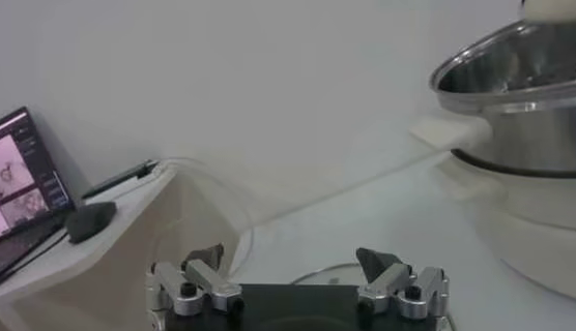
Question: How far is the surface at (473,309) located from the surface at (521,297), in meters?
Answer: ~0.047 m

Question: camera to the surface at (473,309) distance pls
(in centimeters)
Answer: ~36.7 cm

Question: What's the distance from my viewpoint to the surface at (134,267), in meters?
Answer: ~0.818 m

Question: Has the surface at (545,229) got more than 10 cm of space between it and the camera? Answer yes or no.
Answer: yes

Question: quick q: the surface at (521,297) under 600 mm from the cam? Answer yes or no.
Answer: yes

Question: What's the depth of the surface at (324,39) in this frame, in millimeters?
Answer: ~636 mm

